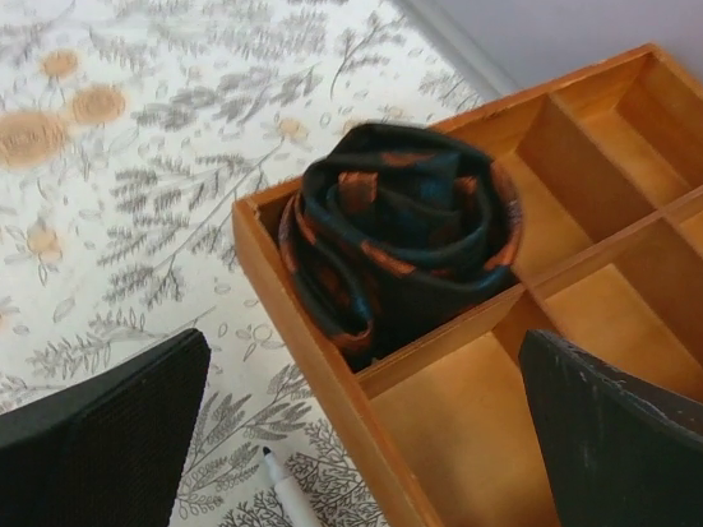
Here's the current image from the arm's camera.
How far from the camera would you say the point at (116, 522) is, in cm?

about 9.8 cm

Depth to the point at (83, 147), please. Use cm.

about 28.9 cm

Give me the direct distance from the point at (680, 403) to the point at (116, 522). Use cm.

about 10.1 cm

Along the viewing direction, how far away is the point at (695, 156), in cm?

about 30.6 cm

